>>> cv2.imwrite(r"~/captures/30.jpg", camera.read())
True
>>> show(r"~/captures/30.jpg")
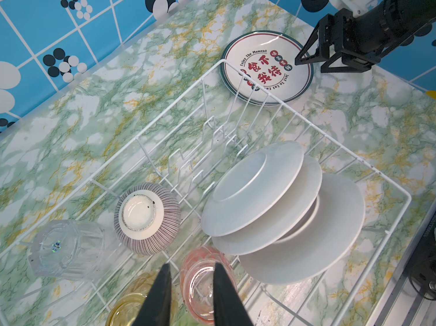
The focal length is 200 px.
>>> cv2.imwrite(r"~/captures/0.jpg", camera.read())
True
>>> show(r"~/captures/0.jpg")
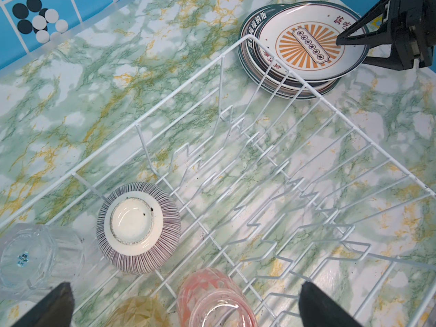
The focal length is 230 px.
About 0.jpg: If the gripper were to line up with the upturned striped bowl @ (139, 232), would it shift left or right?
left
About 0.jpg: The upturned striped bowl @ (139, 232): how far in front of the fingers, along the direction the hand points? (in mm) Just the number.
138
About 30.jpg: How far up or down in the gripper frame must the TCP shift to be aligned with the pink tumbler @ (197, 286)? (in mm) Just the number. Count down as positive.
136
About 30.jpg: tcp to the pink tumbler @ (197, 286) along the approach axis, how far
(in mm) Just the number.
80
